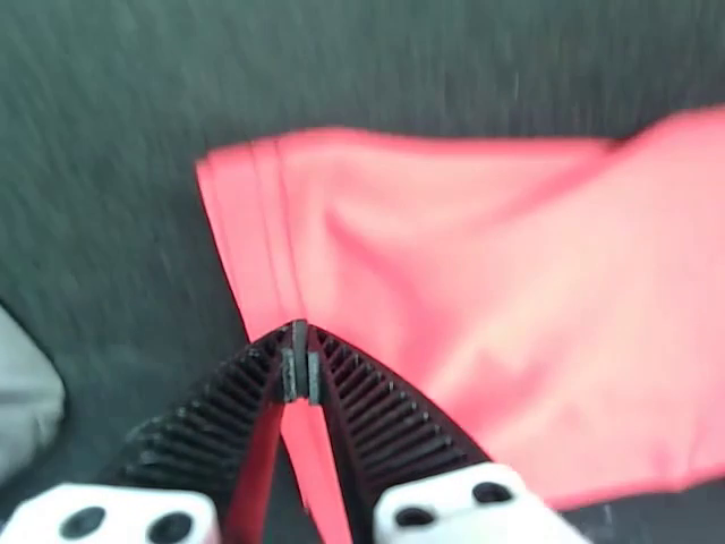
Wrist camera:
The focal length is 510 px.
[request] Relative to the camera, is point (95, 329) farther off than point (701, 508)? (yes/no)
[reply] No.
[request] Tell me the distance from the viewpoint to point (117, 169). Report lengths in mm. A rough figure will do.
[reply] 144 mm.
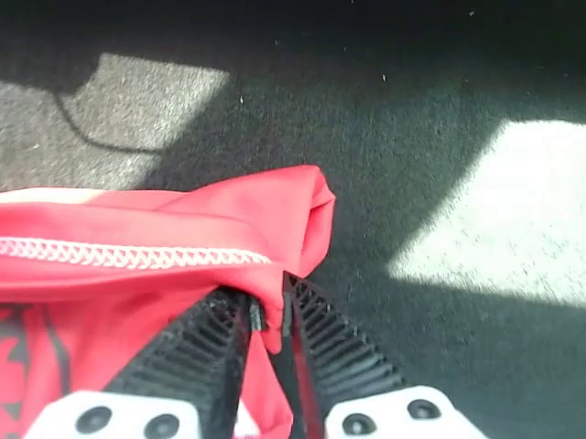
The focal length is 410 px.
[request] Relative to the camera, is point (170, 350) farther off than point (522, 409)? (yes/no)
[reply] No.
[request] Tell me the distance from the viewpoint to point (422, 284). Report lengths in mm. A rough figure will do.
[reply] 212 mm.
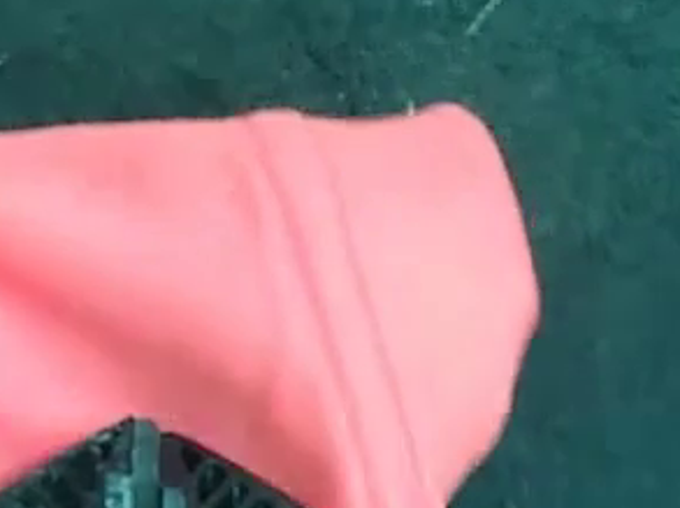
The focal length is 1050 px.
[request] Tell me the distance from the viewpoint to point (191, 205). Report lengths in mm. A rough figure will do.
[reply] 139 mm.
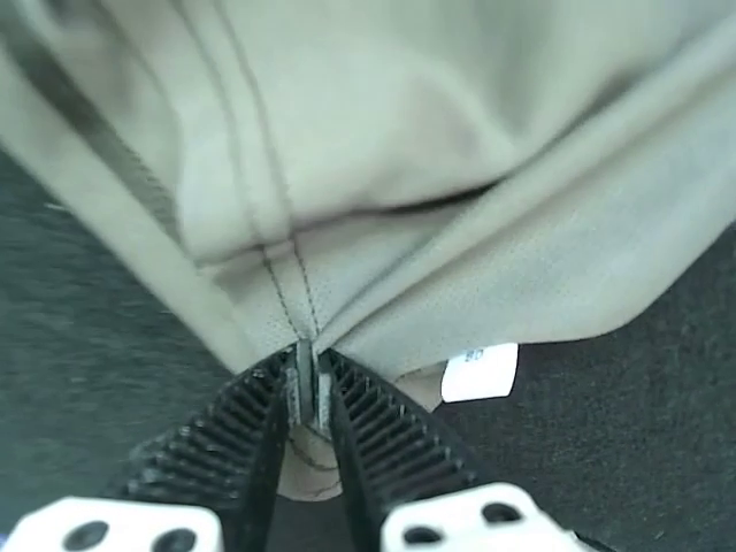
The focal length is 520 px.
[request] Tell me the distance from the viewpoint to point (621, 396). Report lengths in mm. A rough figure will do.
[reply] 159 mm.
